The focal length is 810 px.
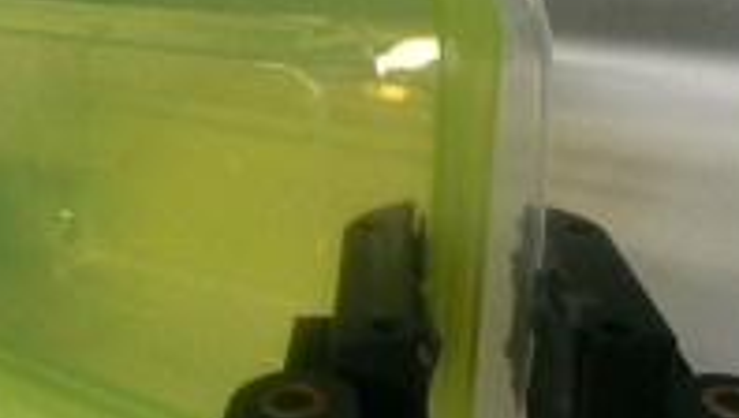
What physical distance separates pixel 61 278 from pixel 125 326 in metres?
0.018

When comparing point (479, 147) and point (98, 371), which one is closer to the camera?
point (479, 147)

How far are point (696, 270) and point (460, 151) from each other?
3.16 inches

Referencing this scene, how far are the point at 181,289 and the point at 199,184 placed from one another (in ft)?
0.075

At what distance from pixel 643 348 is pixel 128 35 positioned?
4.45 inches

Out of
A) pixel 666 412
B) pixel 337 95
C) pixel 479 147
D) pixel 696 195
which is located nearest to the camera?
pixel 666 412

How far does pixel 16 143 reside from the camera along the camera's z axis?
168mm

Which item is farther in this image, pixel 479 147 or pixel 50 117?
pixel 50 117

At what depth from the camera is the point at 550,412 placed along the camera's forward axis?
81mm

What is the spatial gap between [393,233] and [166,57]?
71mm

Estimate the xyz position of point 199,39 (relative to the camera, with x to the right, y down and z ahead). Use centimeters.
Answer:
(-2.9, -2.9, 14.2)

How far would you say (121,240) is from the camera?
164mm

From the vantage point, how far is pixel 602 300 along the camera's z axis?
79mm

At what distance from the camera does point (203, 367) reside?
0.526 feet

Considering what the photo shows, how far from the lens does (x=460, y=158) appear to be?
0.092 m

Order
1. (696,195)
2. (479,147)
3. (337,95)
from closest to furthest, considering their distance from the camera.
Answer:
(479,147) → (337,95) → (696,195)

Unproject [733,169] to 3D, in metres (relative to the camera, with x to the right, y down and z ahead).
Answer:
(0.071, -0.008, 0.158)

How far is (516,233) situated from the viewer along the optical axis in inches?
3.72

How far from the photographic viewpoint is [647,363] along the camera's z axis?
72 millimetres

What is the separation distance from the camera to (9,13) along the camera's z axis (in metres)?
0.162

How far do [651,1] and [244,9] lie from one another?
9.8 cm

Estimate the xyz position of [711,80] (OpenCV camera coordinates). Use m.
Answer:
(0.071, -0.027, 0.169)
